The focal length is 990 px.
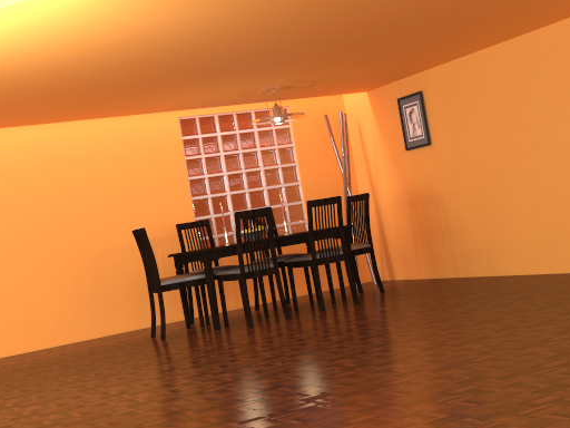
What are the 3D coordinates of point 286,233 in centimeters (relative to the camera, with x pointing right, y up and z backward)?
(1, -15, -766)

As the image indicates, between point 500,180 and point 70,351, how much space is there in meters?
3.43

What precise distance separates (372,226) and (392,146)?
0.87 m

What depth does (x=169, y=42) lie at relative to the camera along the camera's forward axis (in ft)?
17.2

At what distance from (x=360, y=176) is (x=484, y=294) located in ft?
9.73

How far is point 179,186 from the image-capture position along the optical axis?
333 inches

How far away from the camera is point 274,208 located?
8858 millimetres

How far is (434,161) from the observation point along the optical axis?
8.12 meters

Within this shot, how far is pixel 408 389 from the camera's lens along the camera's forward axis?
11.9 feet

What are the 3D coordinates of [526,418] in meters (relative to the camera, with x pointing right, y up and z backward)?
(0.70, -0.59, -2.88)

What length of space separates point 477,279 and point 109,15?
4.20 m

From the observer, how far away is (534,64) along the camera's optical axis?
6895 millimetres

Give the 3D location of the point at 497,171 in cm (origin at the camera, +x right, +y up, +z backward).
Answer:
(160, 32, -744)

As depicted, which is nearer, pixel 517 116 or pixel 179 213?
pixel 517 116

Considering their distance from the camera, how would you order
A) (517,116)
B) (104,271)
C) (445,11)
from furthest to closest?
1. (104,271)
2. (517,116)
3. (445,11)

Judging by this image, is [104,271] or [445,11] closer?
[445,11]

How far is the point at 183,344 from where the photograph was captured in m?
6.44

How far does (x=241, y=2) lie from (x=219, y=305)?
437cm

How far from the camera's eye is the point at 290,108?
9.00m

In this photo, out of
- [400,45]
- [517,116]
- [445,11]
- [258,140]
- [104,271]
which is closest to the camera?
[445,11]

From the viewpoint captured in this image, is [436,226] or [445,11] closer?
[445,11]

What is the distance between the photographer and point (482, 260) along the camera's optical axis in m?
7.75

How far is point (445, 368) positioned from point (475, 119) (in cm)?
396
